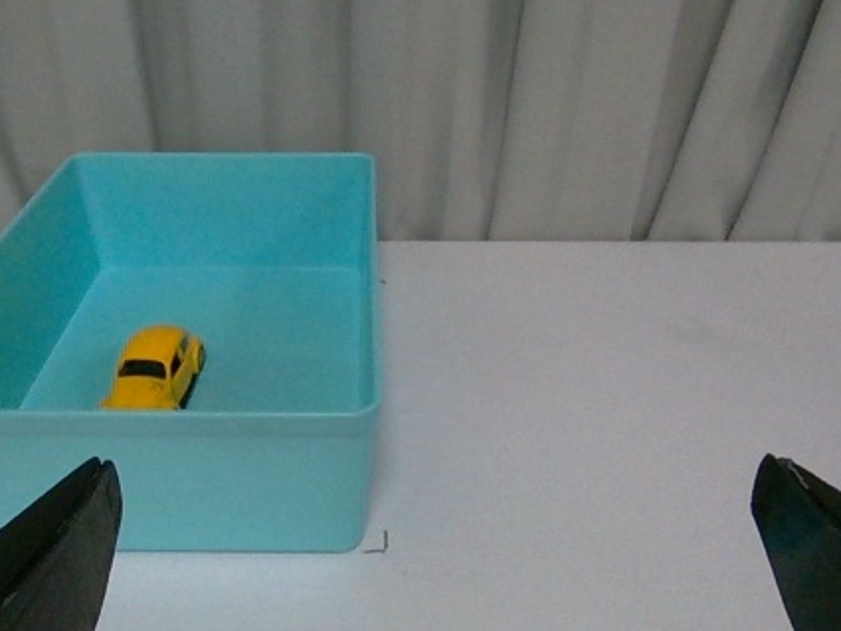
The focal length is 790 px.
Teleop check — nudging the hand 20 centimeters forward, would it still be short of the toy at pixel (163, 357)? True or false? True
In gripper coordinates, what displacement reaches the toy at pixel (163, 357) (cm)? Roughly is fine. left by 12; down by 20; forward by 31
